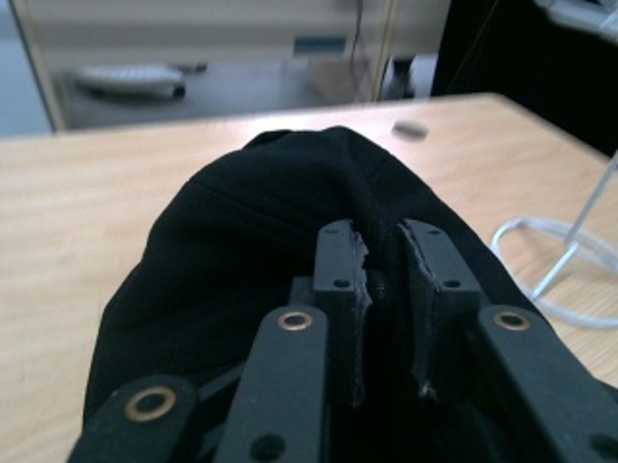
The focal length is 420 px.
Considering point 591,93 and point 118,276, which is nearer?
point 118,276

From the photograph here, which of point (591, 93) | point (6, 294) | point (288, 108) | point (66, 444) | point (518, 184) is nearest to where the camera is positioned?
point (66, 444)

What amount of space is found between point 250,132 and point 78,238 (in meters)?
0.24

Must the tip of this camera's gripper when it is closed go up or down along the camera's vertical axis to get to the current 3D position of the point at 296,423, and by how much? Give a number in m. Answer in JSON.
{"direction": "down", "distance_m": 0.017}

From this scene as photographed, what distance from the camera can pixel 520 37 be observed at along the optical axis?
4.041 feet

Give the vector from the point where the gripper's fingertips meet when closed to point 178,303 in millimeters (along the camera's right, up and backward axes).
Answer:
(-63, -19, -37)

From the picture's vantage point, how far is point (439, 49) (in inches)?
57.82

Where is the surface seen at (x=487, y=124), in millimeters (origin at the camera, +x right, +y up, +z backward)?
(268, 161, -610)

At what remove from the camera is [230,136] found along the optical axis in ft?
1.63

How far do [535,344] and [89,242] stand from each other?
347 mm

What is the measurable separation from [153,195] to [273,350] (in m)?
0.36

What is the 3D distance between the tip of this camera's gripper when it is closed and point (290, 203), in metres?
0.04

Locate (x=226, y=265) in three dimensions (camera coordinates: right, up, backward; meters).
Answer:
(-0.028, -0.012, -0.149)

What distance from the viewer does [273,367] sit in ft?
0.20

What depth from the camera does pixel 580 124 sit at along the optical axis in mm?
1117

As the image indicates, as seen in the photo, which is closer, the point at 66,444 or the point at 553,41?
the point at 66,444

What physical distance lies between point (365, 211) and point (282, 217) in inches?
1.16

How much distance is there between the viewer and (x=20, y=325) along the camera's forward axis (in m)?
0.28

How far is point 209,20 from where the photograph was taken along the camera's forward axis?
4.243 feet

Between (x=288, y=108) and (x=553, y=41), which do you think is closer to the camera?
(x=553, y=41)

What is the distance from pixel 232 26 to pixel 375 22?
51.3cm

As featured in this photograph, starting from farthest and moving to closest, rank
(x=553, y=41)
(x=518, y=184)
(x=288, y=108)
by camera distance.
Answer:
(x=288, y=108), (x=553, y=41), (x=518, y=184)

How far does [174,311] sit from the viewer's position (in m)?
0.15

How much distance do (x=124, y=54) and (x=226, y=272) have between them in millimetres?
1341

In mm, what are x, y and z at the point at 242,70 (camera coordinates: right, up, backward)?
(-330, 807, -2108)

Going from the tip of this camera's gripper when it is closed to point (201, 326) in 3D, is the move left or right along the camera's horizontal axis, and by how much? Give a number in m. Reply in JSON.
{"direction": "left", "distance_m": 0.053}

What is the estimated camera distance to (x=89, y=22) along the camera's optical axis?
46.47 inches
